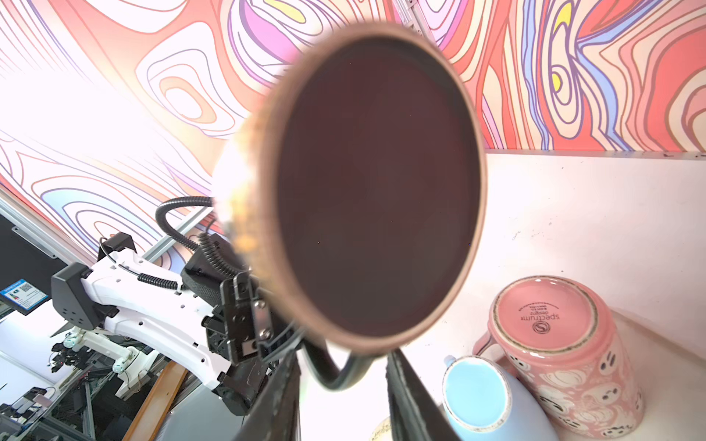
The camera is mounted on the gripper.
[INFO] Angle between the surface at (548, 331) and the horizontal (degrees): 8
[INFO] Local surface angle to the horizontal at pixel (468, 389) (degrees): 3
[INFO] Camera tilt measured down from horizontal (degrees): 22
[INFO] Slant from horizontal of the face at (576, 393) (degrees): 89
